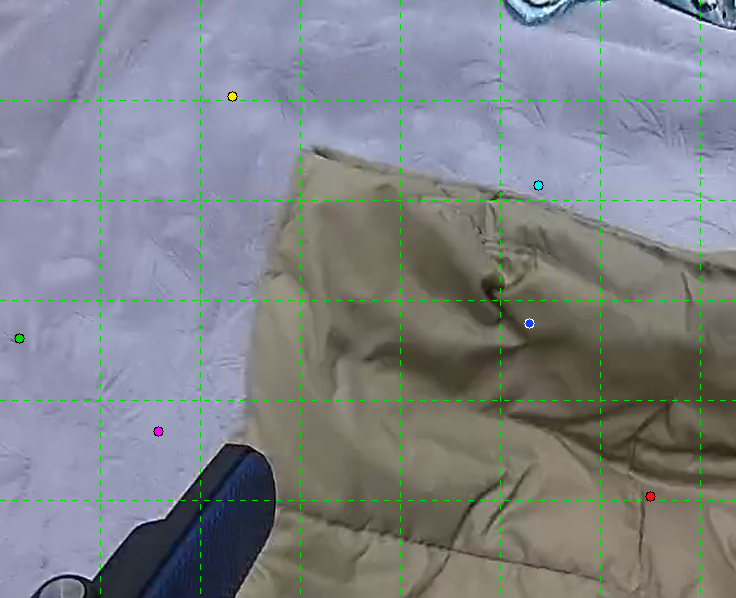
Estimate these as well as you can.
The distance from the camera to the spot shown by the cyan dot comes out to 29.9 centimetres.
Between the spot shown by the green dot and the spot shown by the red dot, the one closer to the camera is the spot shown by the red dot.
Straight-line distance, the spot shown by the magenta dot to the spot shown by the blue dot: 15.6 centimetres.
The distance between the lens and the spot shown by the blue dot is 22.3 centimetres.
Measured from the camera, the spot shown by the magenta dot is 27.1 centimetres away.
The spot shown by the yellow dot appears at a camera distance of 38.0 centimetres.
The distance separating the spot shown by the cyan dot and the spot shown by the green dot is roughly 26.1 centimetres.
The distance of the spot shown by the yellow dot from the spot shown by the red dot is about 30.4 centimetres.
